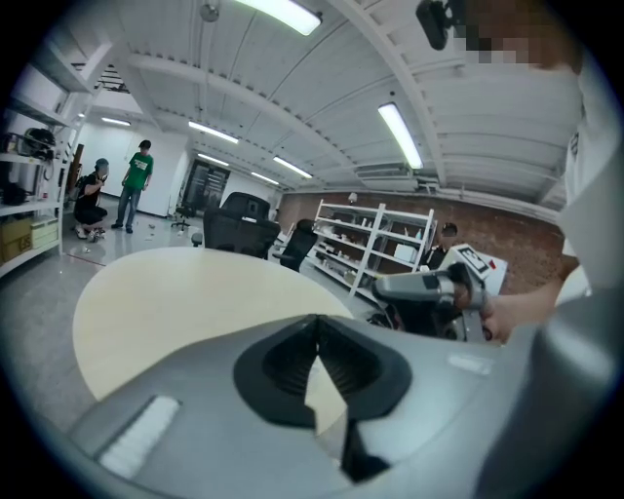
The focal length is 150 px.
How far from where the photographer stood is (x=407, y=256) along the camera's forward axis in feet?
6.972

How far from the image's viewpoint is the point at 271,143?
3098 millimetres

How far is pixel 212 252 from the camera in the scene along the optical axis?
72.3 cm

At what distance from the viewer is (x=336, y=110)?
1656 millimetres

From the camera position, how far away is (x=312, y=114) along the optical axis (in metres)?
1.863

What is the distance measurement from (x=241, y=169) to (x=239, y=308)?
5118 millimetres

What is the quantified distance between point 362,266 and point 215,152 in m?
5.315

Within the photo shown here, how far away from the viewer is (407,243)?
2.570m

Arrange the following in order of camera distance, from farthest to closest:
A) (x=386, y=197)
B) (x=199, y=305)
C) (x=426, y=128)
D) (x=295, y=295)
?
1. (x=386, y=197)
2. (x=426, y=128)
3. (x=295, y=295)
4. (x=199, y=305)

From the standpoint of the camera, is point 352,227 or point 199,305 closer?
point 199,305

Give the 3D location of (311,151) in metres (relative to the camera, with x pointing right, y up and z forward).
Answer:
(-0.063, 2.123, 3.062)

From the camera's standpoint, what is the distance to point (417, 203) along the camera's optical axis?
2.632 metres

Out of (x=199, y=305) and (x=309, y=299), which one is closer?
(x=199, y=305)

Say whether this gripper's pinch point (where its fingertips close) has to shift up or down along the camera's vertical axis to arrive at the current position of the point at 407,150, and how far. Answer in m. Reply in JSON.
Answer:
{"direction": "up", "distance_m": 1.236}

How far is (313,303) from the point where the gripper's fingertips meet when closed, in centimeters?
50.6

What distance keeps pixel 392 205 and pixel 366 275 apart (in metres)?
1.703

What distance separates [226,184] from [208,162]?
0.967 m

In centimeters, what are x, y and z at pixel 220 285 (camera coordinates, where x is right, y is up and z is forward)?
(-33.7, -15.0, 46.9)

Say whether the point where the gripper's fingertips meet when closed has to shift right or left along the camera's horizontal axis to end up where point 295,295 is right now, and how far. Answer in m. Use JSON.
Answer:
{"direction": "left", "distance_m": 0.086}

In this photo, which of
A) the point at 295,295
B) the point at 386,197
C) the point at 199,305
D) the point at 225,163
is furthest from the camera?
the point at 225,163

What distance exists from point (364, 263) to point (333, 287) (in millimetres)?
781

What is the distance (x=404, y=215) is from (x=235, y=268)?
8.713ft

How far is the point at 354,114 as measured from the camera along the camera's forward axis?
5.369ft

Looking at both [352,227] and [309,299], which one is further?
[352,227]

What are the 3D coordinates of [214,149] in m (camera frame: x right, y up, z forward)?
(-3.179, 2.990, 3.661)

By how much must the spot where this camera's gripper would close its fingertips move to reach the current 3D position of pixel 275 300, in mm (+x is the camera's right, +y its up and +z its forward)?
(-150, -157, 400)

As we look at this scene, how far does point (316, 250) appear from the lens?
13.779 feet
